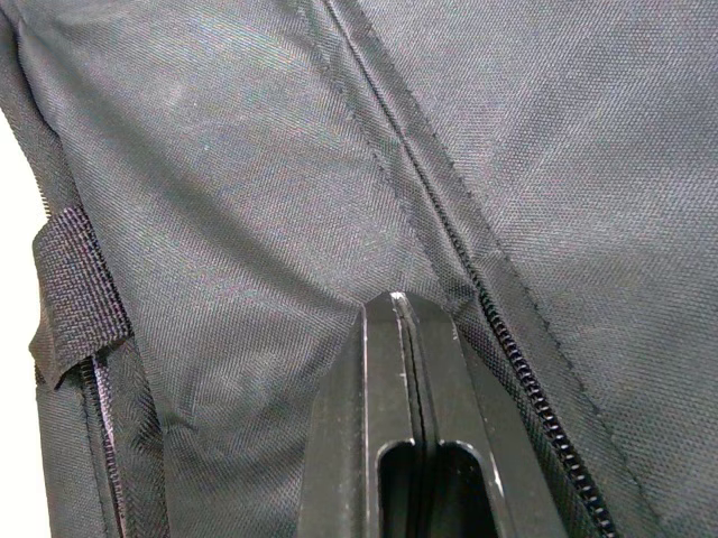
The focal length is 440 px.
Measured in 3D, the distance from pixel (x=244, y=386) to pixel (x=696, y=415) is 0.088 meters.
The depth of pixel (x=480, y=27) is 0.107 meters.
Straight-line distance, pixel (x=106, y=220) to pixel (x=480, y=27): 0.109 meters.
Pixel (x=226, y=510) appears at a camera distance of 0.094 meters.
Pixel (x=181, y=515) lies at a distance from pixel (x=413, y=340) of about 0.068 meters.
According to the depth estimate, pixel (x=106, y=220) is 0.118 meters from the camera.
